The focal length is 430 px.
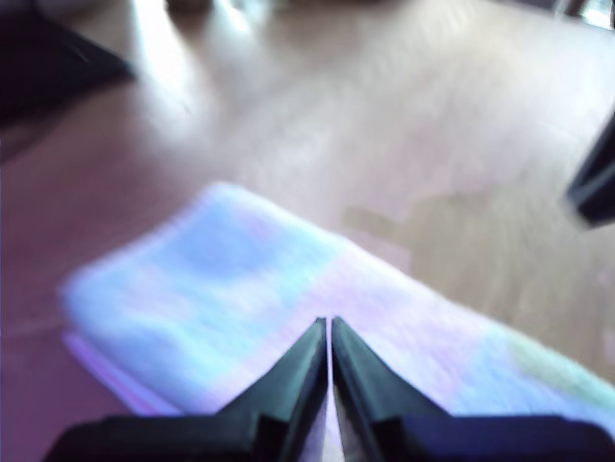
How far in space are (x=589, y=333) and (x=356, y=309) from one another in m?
0.12

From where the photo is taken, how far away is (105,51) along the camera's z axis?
38.9cm

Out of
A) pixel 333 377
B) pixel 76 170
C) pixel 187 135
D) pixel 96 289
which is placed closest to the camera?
pixel 333 377

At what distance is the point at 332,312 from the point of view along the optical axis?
21.2cm

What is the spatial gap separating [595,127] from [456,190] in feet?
0.56

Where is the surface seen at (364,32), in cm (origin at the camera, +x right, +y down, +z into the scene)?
(5.6, -22.8, 48.9)

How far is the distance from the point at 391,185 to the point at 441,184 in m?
0.04

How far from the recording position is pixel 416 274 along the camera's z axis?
24.7 centimetres

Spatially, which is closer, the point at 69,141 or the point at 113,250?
the point at 113,250

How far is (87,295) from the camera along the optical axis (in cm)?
20.3

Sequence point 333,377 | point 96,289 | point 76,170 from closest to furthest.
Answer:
point 333,377 < point 96,289 < point 76,170

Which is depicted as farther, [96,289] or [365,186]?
[365,186]

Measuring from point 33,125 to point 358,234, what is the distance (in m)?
0.25

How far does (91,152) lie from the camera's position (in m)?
0.30

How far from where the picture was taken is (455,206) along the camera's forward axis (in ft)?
0.95

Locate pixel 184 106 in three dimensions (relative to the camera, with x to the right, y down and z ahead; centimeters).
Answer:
(-10.5, -10.5, 35.2)

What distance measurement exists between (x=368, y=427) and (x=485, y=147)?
311mm

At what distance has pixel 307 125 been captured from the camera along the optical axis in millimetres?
347

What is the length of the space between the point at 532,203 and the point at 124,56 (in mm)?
371

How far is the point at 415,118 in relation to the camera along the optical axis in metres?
0.37

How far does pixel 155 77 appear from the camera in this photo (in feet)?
1.25

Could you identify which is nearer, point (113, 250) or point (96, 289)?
point (96, 289)

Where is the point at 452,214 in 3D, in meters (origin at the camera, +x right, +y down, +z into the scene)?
(0.090, -0.014, 0.285)
